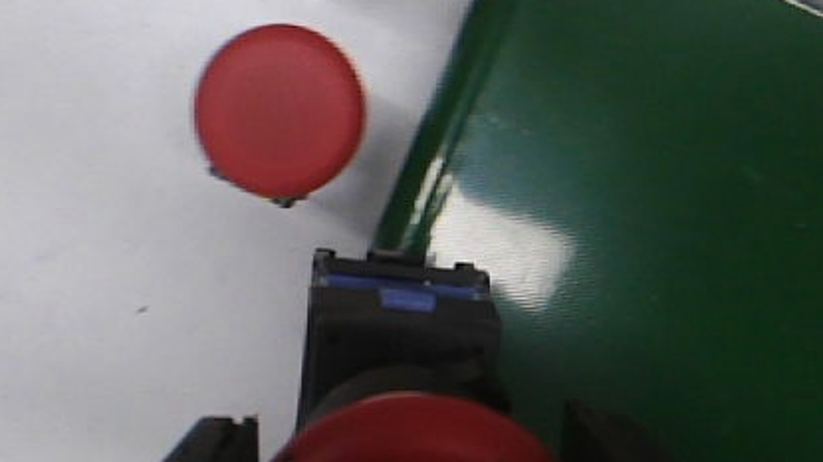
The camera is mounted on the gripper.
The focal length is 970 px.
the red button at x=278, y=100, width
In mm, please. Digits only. 37
